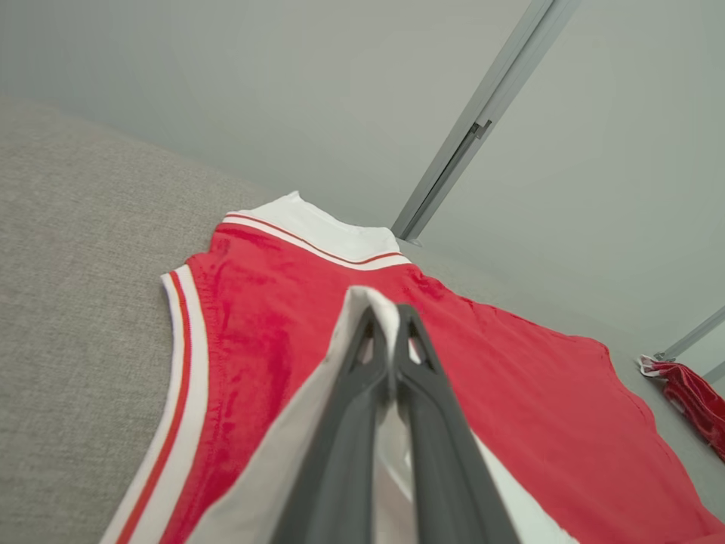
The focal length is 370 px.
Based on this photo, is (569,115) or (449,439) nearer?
(449,439)

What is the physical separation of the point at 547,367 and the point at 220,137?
0.57m

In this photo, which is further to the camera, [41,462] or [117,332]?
[117,332]

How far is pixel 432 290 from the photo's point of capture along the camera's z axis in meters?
0.32

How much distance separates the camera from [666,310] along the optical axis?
96.0cm

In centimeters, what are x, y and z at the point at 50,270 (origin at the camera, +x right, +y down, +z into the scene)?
(-14.8, 0.0, 18.6)

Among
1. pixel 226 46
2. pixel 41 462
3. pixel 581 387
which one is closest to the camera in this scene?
pixel 41 462

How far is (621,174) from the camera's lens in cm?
70.9

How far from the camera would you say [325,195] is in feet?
2.26

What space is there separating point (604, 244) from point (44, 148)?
3.107 ft

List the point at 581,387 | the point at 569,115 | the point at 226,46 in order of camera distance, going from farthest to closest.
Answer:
the point at 569,115 > the point at 226,46 > the point at 581,387

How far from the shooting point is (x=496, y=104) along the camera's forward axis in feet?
2.04

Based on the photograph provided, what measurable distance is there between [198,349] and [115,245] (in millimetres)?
84

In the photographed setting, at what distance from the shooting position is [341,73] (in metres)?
0.57

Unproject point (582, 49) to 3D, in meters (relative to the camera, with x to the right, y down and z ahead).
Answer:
(0.358, -0.365, 0.576)

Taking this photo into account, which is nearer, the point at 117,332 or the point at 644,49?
the point at 117,332

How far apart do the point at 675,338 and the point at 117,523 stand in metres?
1.41

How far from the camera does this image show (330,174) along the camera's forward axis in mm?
666

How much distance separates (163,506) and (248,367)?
6.6cm

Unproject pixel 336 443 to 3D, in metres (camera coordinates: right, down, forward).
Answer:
(-0.004, 0.030, 0.063)

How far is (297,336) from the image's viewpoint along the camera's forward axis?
0.21 metres

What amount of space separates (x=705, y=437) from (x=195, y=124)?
2.655 ft

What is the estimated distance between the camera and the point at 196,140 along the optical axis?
61.2cm
